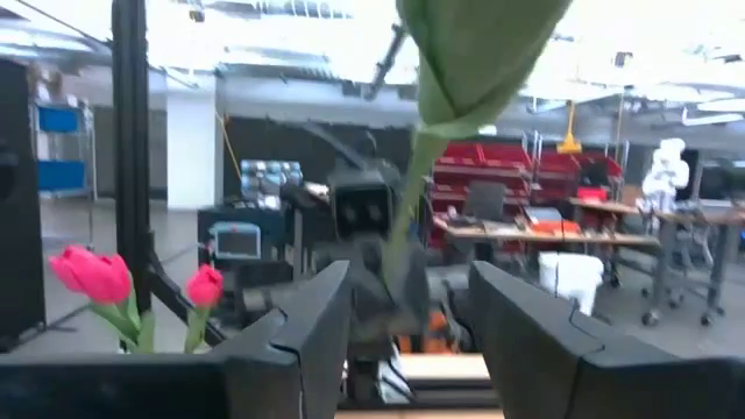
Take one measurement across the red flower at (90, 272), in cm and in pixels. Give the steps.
Physical span: about 3.5 cm
Edge pixels: (85, 294), (94, 255)
Span in the image = sqrt((94 - 85)^2 + (294 - 255)^2) = 40 px
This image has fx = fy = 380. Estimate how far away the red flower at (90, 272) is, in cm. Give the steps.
Distance from the camera = focal length * physical span / span in the image = 380 * 3.5 / 40 = 33.2 cm
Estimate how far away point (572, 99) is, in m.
4.617
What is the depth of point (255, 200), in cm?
276.2
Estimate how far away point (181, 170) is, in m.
4.743
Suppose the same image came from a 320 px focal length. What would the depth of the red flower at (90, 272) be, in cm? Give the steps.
Distance from the camera = focal length * physical span / span in the image = 320 * 3.5 / 40 = 28.0 cm
